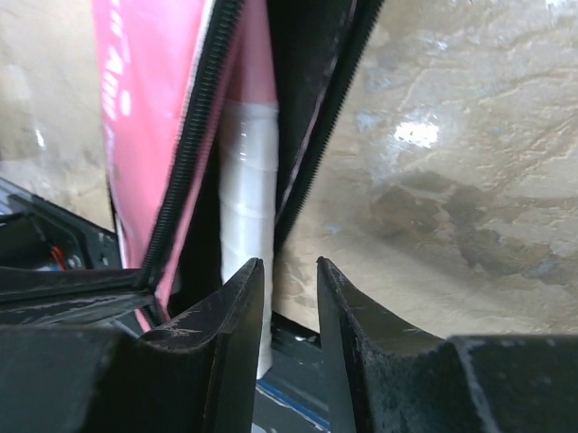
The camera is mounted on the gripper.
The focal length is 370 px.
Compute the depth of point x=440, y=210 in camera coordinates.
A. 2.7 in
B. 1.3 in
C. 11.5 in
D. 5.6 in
D
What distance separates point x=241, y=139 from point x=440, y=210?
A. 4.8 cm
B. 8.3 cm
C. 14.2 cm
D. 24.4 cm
B
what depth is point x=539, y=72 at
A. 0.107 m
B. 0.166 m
A
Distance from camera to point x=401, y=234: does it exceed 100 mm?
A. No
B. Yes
B
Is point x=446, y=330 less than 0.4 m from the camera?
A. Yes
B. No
A
